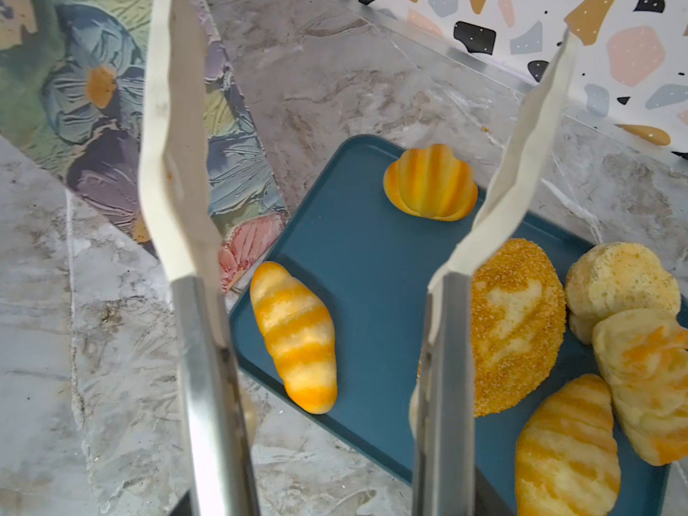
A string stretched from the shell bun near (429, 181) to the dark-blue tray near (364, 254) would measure 3.6 inches.
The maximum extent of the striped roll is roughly 5.1 inches.
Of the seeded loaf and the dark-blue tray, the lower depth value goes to the seeded loaf.
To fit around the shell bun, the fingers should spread 3.3 inches.
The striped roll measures 2.3 inches across.
